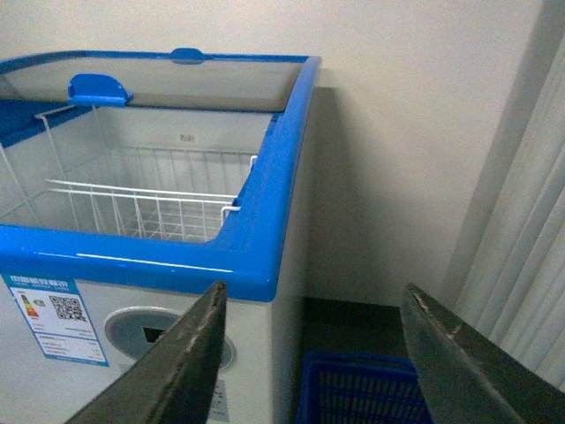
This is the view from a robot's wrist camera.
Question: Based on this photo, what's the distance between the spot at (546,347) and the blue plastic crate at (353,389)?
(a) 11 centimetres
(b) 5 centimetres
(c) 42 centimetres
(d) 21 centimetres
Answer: (c) 42 centimetres

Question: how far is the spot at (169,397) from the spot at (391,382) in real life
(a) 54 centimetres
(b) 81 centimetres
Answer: (b) 81 centimetres

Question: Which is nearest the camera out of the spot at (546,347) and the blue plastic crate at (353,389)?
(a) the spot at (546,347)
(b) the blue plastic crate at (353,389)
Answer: (a) the spot at (546,347)

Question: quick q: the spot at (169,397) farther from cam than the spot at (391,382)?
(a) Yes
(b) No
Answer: (b) No

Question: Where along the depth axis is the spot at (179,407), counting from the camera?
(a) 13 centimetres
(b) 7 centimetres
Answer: (b) 7 centimetres

